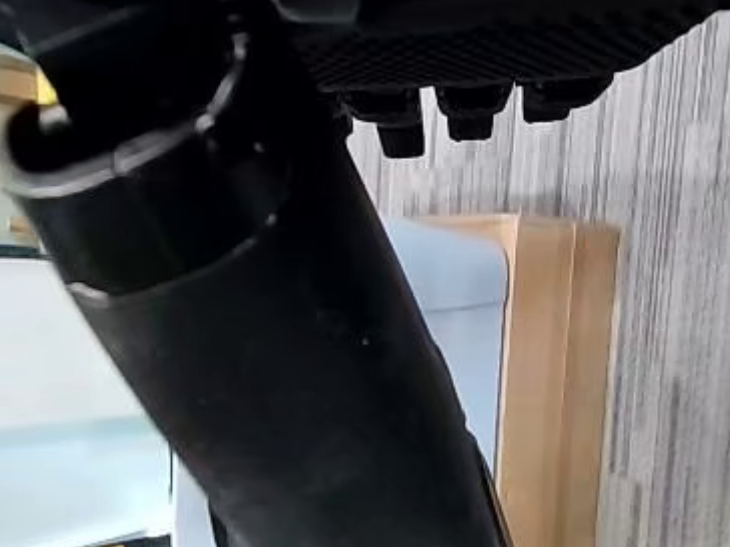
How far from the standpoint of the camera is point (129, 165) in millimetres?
52

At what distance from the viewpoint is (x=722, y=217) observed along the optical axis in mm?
629

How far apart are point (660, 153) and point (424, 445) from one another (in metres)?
0.739

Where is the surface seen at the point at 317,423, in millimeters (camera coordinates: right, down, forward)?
(-5, 16, 63)

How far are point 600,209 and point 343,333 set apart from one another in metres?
0.784

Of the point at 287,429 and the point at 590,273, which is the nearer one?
the point at 287,429

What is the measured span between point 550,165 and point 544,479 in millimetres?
436

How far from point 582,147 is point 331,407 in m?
0.824

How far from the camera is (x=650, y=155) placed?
0.713 meters

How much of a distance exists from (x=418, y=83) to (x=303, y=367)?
0.038m

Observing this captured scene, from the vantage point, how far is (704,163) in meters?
0.651

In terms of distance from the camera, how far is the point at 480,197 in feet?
3.289

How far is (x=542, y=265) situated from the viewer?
698 millimetres

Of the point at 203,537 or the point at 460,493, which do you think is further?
the point at 203,537

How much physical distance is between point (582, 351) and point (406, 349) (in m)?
0.715

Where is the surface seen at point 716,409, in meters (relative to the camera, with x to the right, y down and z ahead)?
(0.381, 0.146, 0.626)

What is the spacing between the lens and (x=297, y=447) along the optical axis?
64 mm

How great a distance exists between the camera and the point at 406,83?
0.075 metres

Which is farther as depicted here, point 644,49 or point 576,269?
point 576,269

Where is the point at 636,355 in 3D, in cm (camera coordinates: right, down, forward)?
(33.3, 9.9, 71.8)

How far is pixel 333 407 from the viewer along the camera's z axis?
0.207 feet
